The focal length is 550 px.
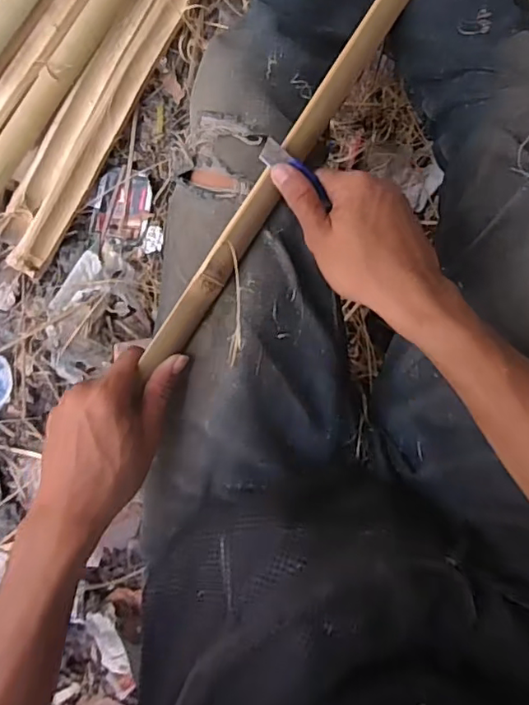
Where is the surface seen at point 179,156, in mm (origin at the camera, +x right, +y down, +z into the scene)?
(-72, -165, 438)

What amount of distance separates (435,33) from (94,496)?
1.635 feet

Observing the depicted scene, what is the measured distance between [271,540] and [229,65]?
35.2 cm

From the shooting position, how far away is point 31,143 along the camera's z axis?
0.644m

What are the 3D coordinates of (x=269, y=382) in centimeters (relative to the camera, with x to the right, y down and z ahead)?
(0.4, 1.7, 44.9)

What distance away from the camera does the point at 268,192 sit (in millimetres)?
410

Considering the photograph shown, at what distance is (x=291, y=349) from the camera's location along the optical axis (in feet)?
1.488

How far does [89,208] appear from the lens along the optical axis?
0.693 metres

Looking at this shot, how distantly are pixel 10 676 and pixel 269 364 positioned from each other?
0.245m

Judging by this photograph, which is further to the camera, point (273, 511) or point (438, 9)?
point (438, 9)

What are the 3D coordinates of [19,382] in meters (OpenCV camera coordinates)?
(-0.309, 0.027, 0.729)

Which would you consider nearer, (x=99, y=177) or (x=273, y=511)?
(x=273, y=511)

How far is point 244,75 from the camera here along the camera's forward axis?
1.322ft

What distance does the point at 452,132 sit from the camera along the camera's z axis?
46.9 cm

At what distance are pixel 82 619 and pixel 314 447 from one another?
482 mm

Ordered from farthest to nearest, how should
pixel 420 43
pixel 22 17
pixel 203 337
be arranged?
pixel 22 17, pixel 420 43, pixel 203 337

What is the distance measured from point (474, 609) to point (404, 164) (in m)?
0.434

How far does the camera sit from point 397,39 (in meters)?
0.532

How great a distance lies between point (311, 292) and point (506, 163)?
0.620ft

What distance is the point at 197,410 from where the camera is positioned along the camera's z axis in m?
0.458

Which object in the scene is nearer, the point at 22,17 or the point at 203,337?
the point at 203,337

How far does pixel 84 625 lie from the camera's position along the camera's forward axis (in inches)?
31.20

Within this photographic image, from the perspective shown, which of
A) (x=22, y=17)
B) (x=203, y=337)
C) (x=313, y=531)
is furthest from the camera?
(x=22, y=17)
